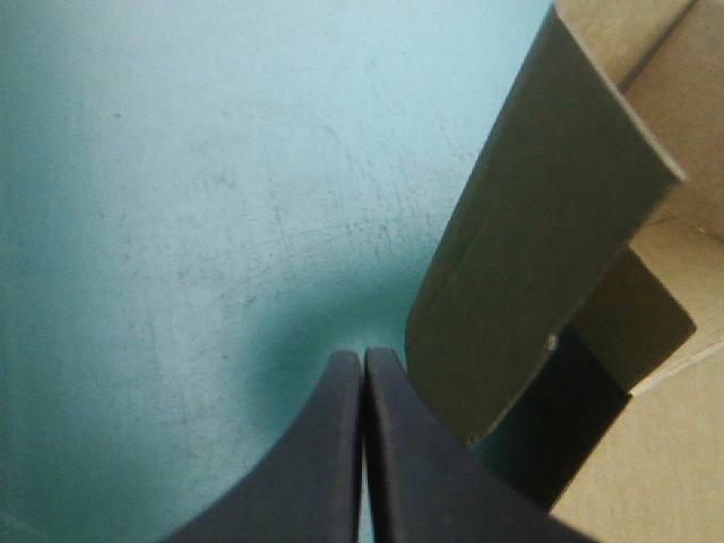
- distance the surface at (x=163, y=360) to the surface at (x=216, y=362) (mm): 29
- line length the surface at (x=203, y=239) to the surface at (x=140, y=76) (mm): 118
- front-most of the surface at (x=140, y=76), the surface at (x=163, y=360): surface at (x=163, y=360)
